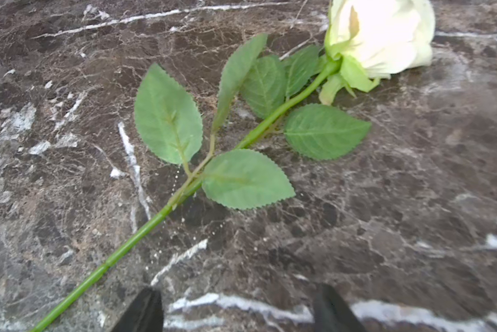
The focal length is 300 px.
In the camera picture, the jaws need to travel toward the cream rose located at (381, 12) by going up.
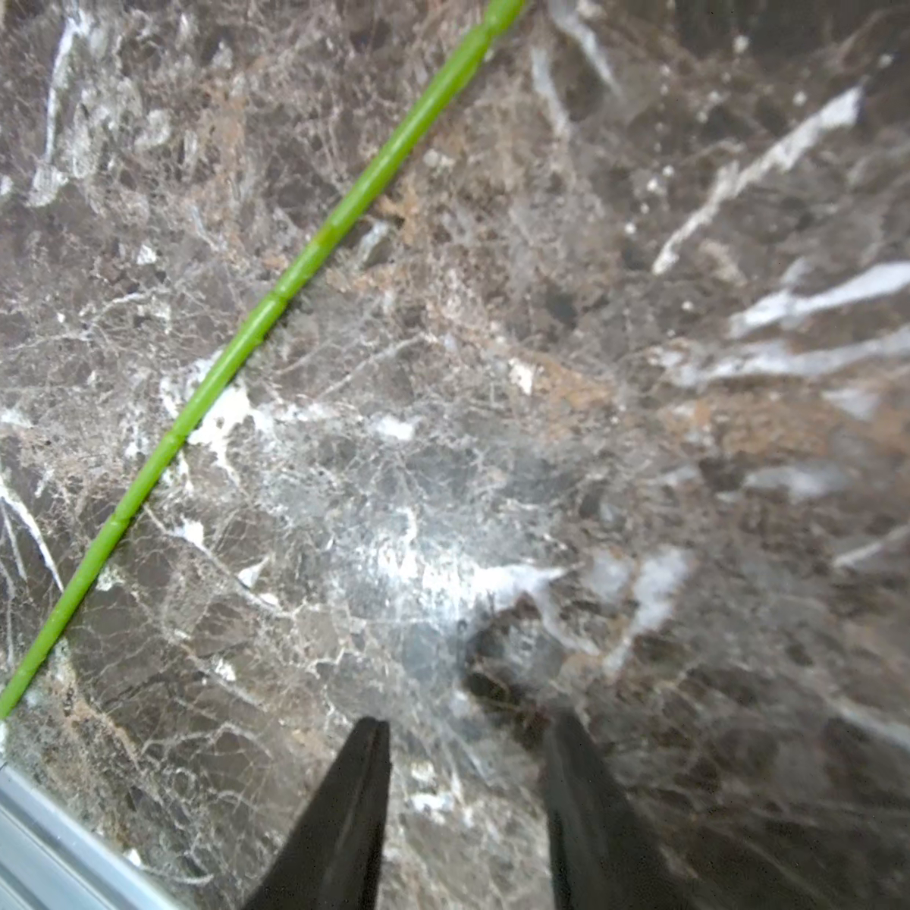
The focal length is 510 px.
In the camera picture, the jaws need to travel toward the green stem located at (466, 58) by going up.
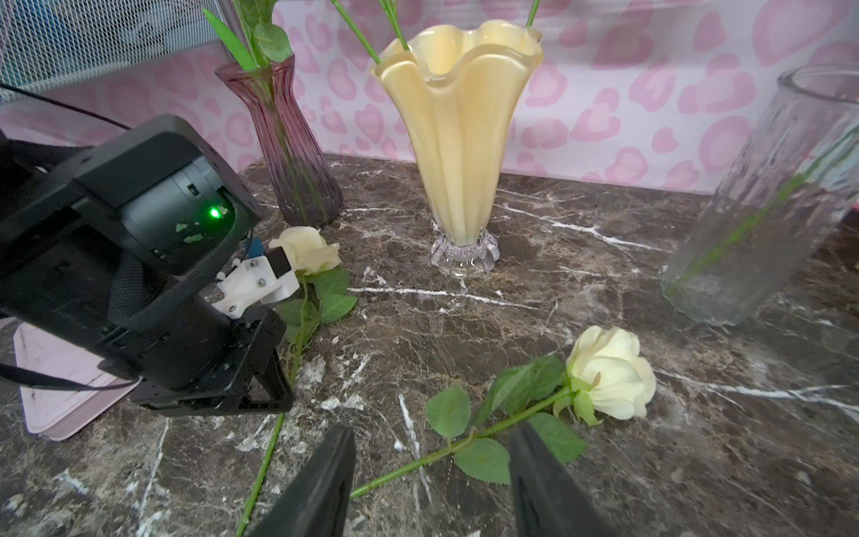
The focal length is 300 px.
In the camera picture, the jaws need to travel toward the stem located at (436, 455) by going down.
